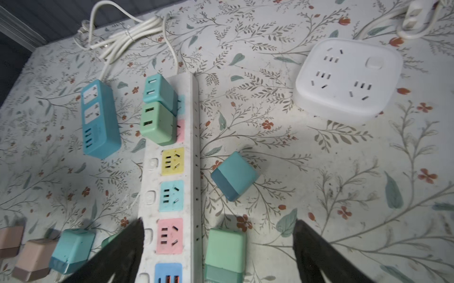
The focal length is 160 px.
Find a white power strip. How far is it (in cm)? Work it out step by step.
Location: (172, 171)
Opposite edges: (142, 177), (200, 177)
Span in the image = 200 - 142 = 58 px
Real span: about 8.0 cm
Distance = focal length * real span / span in the image = 160 * 8.0 / 58 = 22.1 cm
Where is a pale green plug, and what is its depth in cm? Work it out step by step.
Location: (226, 247)
Opposite edges: (205, 255), (246, 258)
Span in the image = sqrt((246 - 205)^2 + (258 - 255)^2) = 41 px
Real span: about 4.3 cm
Distance = focal length * real span / span in the image = 160 * 4.3 / 41 = 16.8 cm
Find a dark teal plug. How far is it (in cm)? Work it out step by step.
Location: (233, 174)
Opposite edges: (220, 189), (248, 163)
Span in the image = sqrt((248 - 220)^2 + (189 - 163)^2) = 38 px
Real span: about 4.5 cm
Distance = focal length * real span / span in the image = 160 * 4.5 / 38 = 18.9 cm
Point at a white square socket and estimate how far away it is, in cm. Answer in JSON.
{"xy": [348, 78], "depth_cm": 18.9}
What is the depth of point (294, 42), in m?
0.265
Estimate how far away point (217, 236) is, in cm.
17.5
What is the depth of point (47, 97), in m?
0.426
